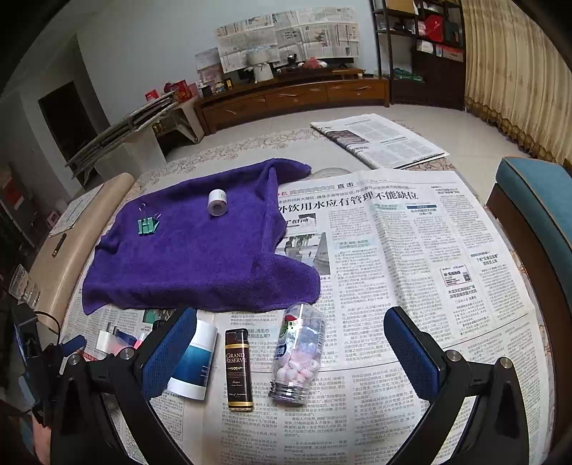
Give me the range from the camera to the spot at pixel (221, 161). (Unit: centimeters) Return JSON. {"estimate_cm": 45.4}
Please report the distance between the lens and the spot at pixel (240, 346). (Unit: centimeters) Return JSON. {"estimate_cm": 18.4}
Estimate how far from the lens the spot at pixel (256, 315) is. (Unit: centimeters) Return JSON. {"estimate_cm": 21.1}
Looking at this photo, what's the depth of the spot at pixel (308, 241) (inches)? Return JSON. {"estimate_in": 10.2}
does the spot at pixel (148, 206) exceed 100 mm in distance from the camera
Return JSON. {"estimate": true}
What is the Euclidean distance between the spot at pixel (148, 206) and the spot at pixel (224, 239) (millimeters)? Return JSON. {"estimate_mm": 219}
